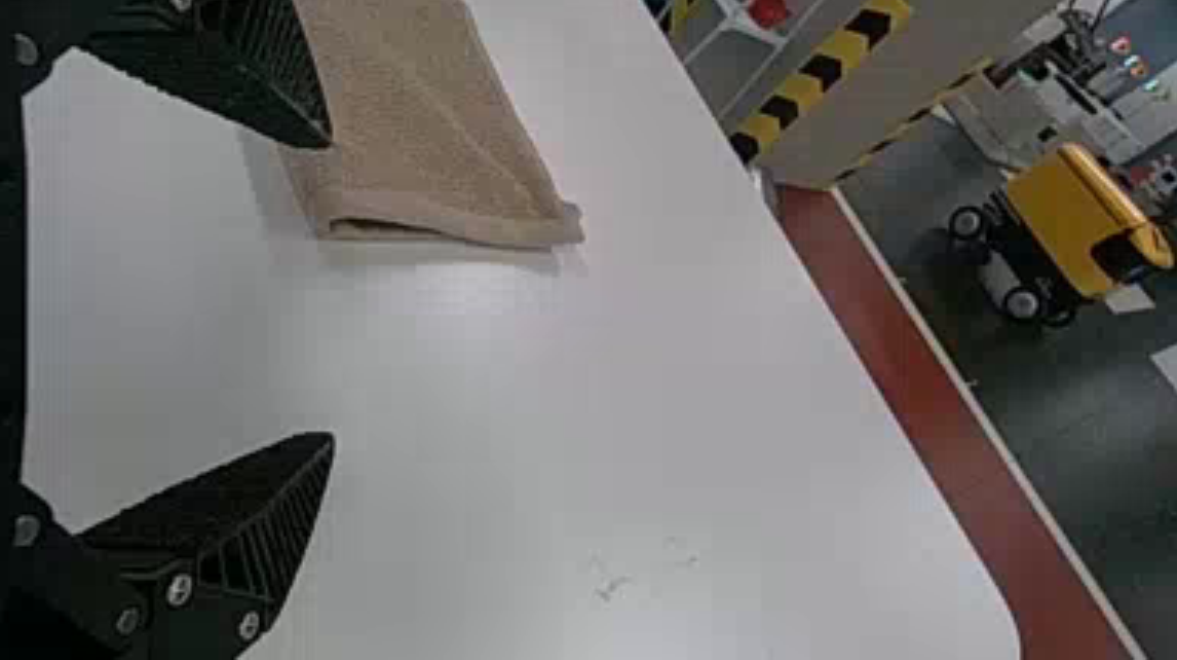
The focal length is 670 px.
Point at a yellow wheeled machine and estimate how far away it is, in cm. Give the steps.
Pixel: (1064, 239)
Edge pixels: (1022, 175), (1093, 297)
Span in the image = sqrt((1093 - 1022)^2 + (297 - 175)^2) = 141 px
Actual span ≈ 73.0 cm
Distance from the camera = focal length * actual span / span in the image = 670 * 73.0 / 141 = 346.9 cm
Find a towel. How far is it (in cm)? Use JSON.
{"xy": [432, 171], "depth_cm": 35.2}
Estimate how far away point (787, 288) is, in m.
0.530
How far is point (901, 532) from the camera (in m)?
0.437
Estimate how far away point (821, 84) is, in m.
2.264
